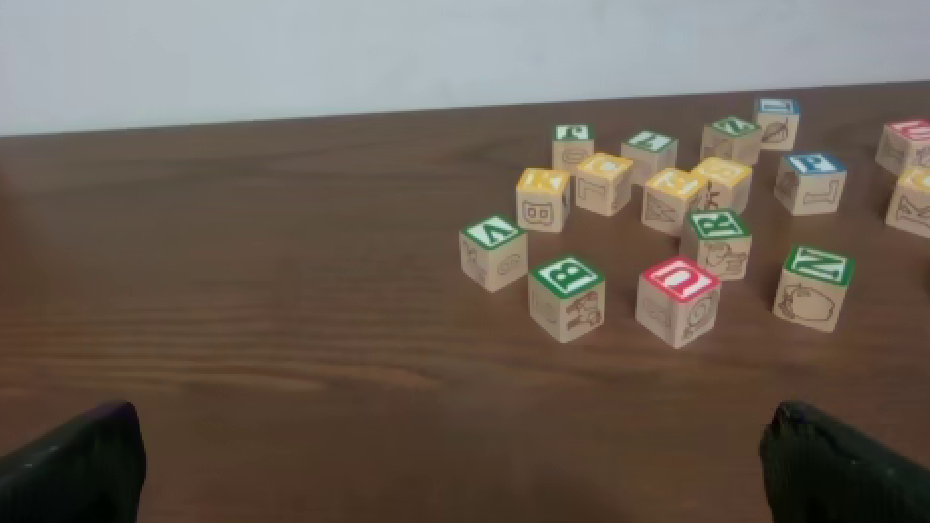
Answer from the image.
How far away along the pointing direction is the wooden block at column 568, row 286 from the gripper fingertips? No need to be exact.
Roughly 21 cm
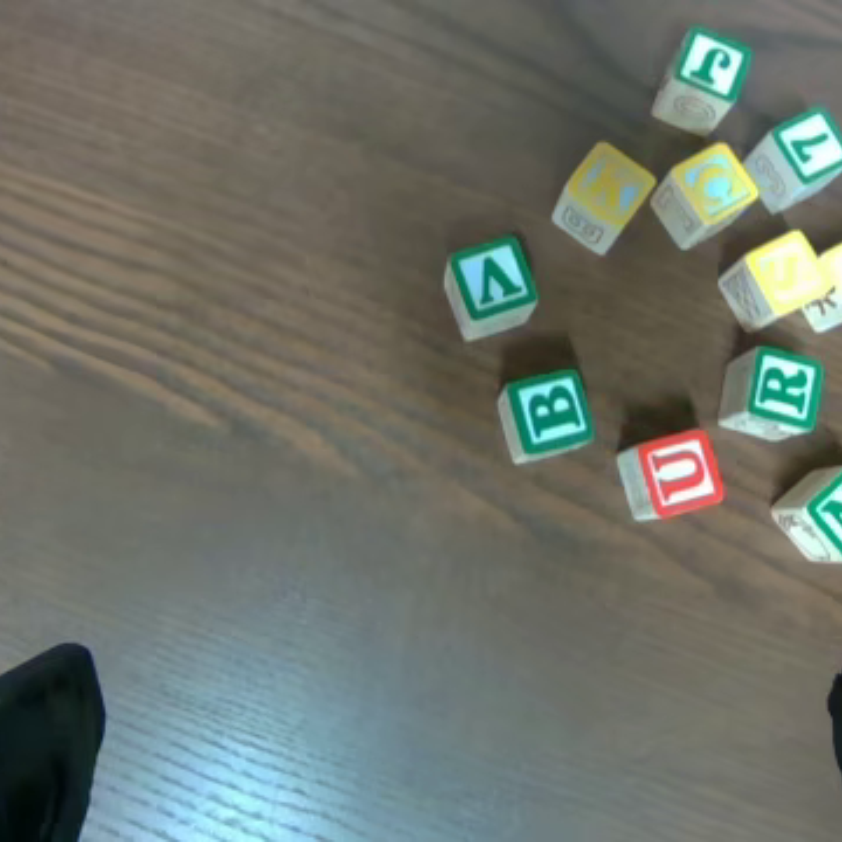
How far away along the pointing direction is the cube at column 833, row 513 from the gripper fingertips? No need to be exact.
Roughly 19 cm
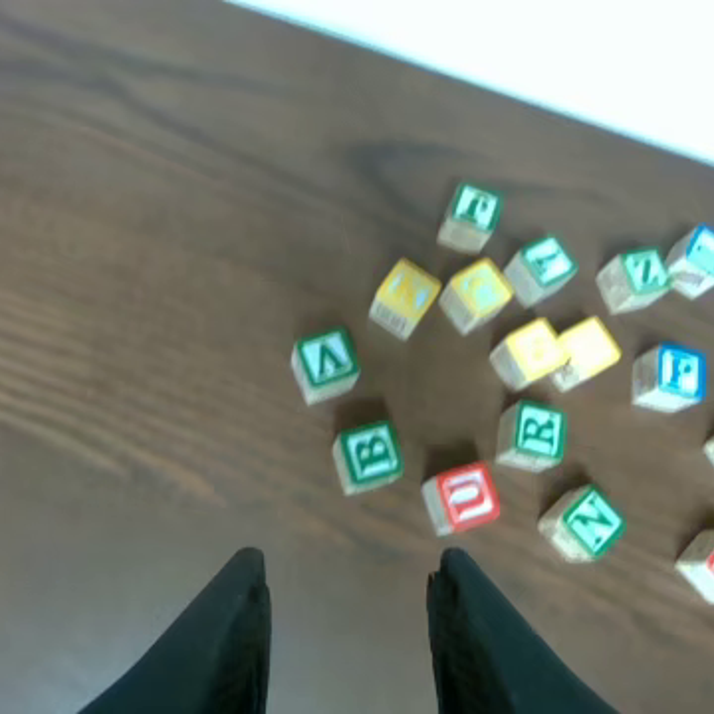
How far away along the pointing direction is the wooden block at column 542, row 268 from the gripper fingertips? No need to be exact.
Roughly 32 cm
